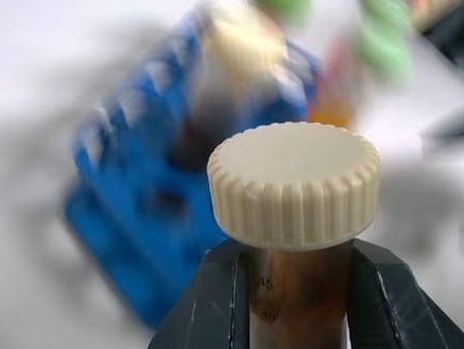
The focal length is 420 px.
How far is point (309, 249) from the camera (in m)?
0.072
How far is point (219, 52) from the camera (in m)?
0.159
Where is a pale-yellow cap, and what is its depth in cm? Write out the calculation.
Position in the image: (295, 185)
Edges: (210, 186), (378, 186)
Apparent size = 378 - 210 = 168 px
True size: about 3.0 cm
Distance from the camera = focal length * true size / apparent size = 420 * 3.0 / 168 = 7.5 cm
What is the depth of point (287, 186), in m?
0.070
